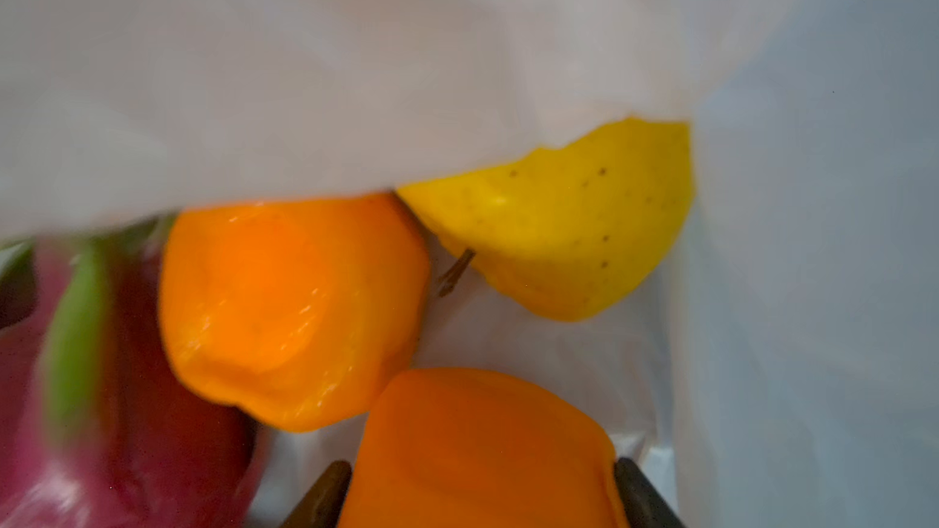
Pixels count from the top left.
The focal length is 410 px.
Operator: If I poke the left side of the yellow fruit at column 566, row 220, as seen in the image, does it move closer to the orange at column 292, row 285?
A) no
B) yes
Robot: A) no
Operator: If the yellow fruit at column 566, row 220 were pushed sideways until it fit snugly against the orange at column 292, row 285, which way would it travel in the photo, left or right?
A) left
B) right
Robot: A) left
